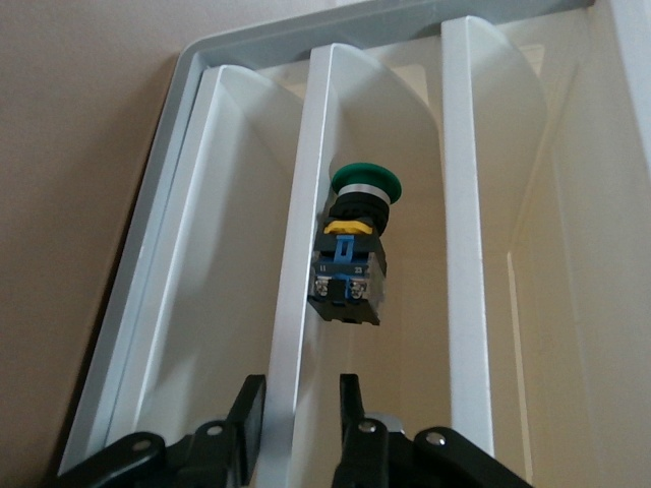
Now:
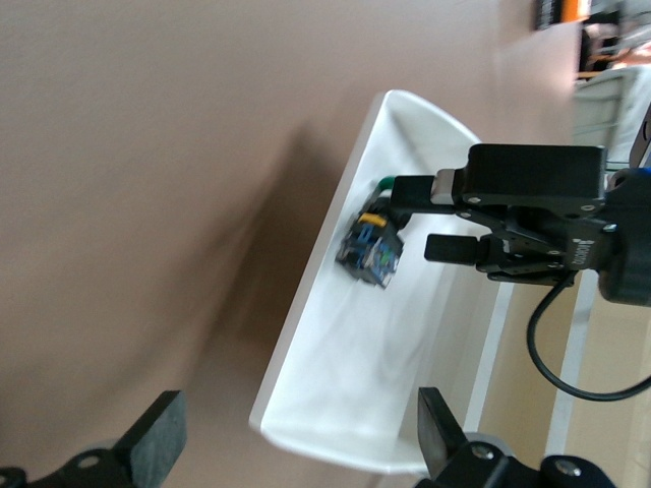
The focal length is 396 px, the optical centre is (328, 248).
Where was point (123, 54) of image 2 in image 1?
out of view
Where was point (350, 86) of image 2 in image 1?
out of view
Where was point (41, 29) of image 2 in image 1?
out of view
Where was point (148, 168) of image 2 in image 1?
out of view
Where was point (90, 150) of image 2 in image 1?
out of view
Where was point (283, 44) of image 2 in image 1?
out of view
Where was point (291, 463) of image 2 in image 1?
out of view
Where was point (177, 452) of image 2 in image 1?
on the gripper
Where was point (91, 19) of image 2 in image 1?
out of view
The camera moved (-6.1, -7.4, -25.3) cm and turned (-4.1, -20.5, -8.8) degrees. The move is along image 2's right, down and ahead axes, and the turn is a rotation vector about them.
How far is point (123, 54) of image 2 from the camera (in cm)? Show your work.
In image 1: out of view, so can't triangulate
Estimated depth ≈ 22.4 cm
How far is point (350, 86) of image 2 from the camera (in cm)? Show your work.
In image 1: out of view, so can't triangulate
Estimated depth ≈ 38.8 cm
